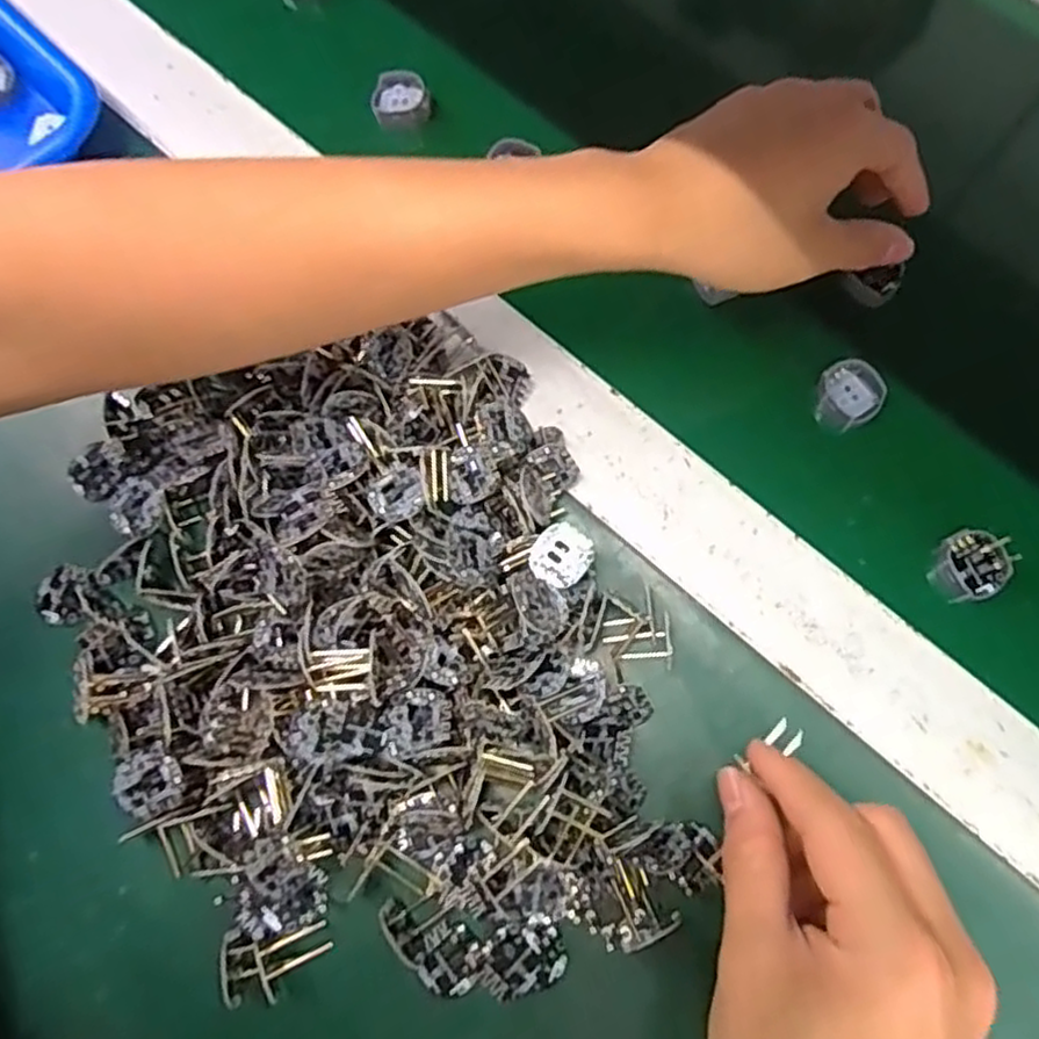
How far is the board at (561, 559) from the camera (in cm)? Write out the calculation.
Edges: (580, 530), (539, 579)
Actual span ≈ 2.5 cm
Span in pixels = √((580 − 539)² + (579 − 530)²) = 64 px
Focal length ≈ 820 px
Depth = focal length × actual span / span in pixels = 820 × 2.5 / 64 = 32.0 cm
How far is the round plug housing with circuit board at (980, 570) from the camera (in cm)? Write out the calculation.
Edges: (934, 558), (1021, 558)
Actual span ≈ 3.7 cm
Span in pixels = 1021 − 934 = 87 px
Depth = focal length × actual span / span in pixels = 820 × 3.7 / 87 = 34.9 cm
